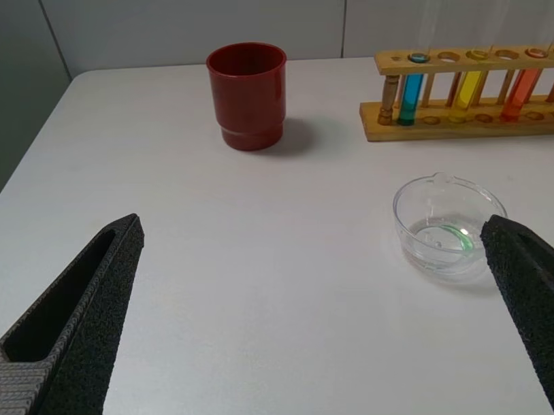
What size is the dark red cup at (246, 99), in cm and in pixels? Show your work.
Physical size ≈ 11.5 cm
Edges: (246, 43), (246, 150)
Size in the image = 150 - 43 = 107 px
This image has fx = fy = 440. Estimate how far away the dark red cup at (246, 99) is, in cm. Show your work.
Depth = focal length · physical size / size in the image = 440 · 11.5 / 107 = 47.3 cm
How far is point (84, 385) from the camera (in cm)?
8.8
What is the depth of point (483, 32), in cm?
62.4
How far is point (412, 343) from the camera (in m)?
0.317
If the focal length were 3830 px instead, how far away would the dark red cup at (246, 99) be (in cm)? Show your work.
Depth = focal length · physical size / size in the image = 3830 · 11.5 / 107 = 411.6 cm
